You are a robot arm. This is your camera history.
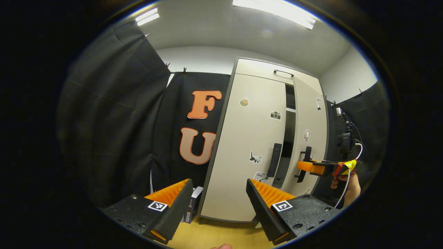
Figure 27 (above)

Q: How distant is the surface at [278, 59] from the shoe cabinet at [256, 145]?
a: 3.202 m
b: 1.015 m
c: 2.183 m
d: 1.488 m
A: c
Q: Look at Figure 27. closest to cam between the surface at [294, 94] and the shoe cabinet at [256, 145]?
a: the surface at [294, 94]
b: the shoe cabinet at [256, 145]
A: b
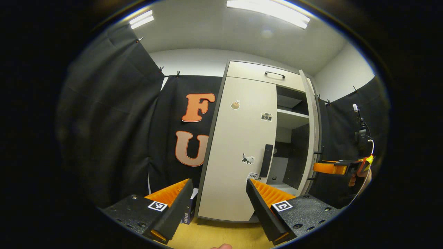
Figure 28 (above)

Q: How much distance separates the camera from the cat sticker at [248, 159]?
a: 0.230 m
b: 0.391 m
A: b
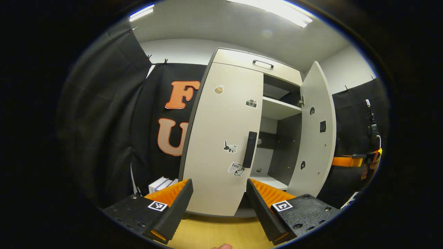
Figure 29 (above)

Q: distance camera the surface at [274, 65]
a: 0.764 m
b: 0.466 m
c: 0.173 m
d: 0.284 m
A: b
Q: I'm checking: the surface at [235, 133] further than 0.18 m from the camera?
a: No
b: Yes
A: b
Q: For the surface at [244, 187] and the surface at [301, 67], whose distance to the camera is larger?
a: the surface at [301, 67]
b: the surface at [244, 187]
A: a
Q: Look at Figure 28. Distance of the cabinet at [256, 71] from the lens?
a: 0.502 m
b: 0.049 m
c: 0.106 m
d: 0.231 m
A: a
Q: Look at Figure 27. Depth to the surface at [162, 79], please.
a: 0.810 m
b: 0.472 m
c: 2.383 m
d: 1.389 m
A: a
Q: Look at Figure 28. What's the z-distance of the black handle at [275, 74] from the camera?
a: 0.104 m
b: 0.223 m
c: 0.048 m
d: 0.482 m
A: d
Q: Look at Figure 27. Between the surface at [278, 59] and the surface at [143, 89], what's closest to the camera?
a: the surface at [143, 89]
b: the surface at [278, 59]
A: a
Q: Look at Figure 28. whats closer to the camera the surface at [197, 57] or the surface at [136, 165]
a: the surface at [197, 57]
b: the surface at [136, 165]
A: b
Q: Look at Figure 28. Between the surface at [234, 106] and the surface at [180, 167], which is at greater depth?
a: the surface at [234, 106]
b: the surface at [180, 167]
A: b
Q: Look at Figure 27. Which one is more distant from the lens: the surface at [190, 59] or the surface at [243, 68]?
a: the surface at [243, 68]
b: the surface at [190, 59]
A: b
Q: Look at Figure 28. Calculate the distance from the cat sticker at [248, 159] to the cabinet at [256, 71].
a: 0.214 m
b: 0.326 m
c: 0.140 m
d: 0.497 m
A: d
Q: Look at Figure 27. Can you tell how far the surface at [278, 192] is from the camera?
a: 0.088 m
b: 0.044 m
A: a
